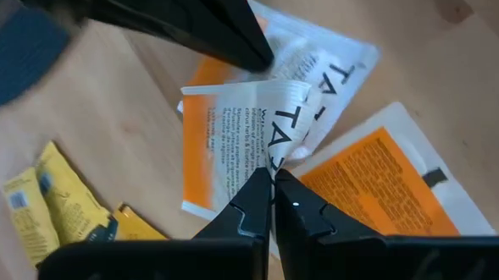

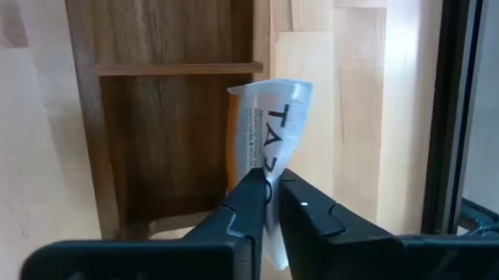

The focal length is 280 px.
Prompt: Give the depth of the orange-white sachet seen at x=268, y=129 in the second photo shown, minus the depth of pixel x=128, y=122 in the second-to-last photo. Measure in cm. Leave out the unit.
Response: -6.9

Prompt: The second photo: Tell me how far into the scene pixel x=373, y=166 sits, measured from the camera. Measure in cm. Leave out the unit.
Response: 22.1

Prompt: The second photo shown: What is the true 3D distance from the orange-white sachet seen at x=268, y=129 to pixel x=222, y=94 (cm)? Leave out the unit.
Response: 7.6

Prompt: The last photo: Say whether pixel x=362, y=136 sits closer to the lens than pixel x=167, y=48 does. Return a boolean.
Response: false

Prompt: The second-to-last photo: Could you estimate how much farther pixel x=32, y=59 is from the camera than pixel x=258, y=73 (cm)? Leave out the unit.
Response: 6.7

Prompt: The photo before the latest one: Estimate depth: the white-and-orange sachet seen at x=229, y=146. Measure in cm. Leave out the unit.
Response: 12.2

